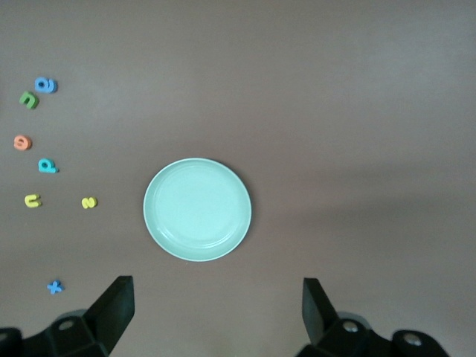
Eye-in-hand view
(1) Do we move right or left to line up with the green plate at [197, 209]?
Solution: left
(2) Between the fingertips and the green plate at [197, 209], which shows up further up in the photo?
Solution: The green plate at [197, 209]
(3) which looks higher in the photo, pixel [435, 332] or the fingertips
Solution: The fingertips
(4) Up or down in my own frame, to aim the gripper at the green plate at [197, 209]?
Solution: Down
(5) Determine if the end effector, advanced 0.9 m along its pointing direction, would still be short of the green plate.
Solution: Nope
